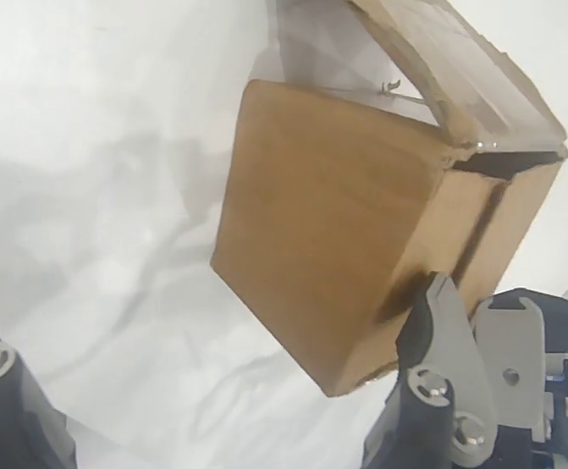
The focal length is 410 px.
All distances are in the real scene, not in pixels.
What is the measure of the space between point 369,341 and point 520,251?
1.207ft

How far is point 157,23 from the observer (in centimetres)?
11.9

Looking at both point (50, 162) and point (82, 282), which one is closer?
point (50, 162)

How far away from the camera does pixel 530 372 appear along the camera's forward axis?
0.15 metres

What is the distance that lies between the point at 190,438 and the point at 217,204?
6.59 inches

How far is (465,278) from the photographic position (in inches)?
5.60

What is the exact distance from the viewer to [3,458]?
0.06 meters

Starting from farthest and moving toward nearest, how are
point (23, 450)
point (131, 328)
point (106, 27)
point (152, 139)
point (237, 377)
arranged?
point (237, 377)
point (131, 328)
point (152, 139)
point (106, 27)
point (23, 450)

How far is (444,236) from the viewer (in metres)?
0.12

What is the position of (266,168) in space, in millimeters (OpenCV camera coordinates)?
(-6, -23, 146)

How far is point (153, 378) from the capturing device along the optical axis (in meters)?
0.20

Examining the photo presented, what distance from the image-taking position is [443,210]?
0.11 meters

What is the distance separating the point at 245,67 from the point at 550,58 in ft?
0.74

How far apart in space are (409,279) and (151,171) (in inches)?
3.62

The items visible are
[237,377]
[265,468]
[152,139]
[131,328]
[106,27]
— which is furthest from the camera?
[265,468]

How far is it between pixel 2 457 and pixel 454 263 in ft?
0.43

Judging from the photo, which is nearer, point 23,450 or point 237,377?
point 23,450

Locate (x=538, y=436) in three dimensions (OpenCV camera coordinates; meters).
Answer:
(0.094, 0.075, 0.158)

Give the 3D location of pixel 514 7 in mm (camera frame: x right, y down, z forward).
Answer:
(117, -116, 227)

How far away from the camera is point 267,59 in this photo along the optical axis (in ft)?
0.49

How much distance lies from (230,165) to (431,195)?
0.08 metres

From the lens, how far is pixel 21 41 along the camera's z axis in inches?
3.87
